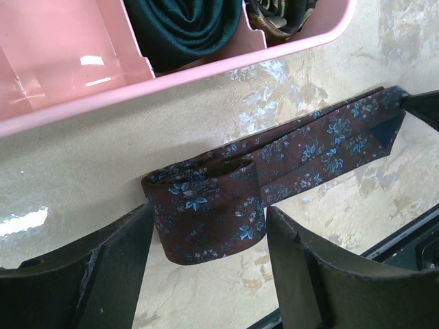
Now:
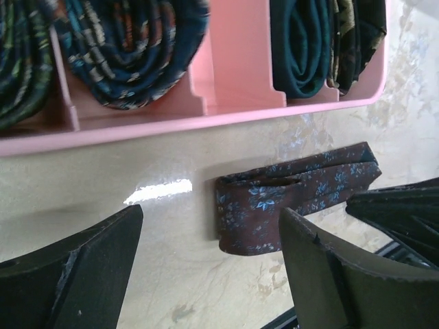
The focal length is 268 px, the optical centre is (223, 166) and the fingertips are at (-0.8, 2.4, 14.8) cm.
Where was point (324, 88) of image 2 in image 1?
[247, 32]
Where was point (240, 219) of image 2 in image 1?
[169, 224]
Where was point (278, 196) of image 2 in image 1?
[210, 191]
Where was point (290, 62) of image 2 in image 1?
[152, 10]
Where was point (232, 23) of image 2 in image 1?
out of view
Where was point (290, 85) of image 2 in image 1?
[168, 42]
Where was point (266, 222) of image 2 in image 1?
[202, 225]
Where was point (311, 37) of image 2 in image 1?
out of view
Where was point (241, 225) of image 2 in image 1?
[171, 231]
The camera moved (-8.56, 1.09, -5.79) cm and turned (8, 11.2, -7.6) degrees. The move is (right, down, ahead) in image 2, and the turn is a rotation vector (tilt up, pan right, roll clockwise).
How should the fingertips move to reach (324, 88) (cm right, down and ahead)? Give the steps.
Same point in image 1: (247, 32)
Lens distortion: small
Without the rotation = (247, 32) rotated by (-8, -11.2, 7.6) degrees = (209, 77)
Parallax in x = 209 - 324 = -115 px
Pixels from centre = 209 - 223 = -14 px
Depth = (focal length * move right - pixels from centre * move ahead) / parallax = (268 * (-8.56) - (-14) * (-5.79)) / (-115) = (-2294.08 - 81.06) / (-115) = -2375.14 / (-115) = 20.7 cm
Right of the camera = (x - centre x) * depth / focal length = (324 - 223) * 20.7 / 268 = 7.8 cm
Down from the camera = (y - centre y) * depth / focal length = (88 - 166) * 20.7 / 268 = -6.0 cm
From the fingertips = (right, down, depth) - fingertips = (7.8, -6.0, 20.7) - (-0.8, 2.4, 14.8) = (8.6, -8.4, 5.9) cm
Would closing now pinch that exact spot? no
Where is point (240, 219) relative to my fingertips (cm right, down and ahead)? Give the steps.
Same point in image 1: (169, 224)
Lens distortion: small
Without the rotation = (169, 224) rotated by (-8, -11.2, 7.6) degrees = (97, 258)
Parallax in x = 97 - 240 = -143 px
Pixels from centre = 97 - 223 = -126 px
Depth = (focal length * move right - pixels from centre * move ahead) / parallax = (268 * (-8.56) - (-126) * (-5.79)) / (-143) = (-2294.08 - 729.54) / (-143) = -3023.62 / (-143) = 21.1 cm
Right of the camera = (x - centre x) * depth / focal length = (240 - 223) * 21.1 / 268 = 1.3 cm
Down from the camera = (y - centre y) * depth / focal length = (219 - 166) * 21.1 / 268 = 4.2 cm
From the fingertips = (right, down, depth) - fingertips = (1.3, 4.2, 21.1) - (-0.8, 2.4, 14.8) = (2.1, 1.8, 6.3) cm
Would closing now pinch that exact spot? no
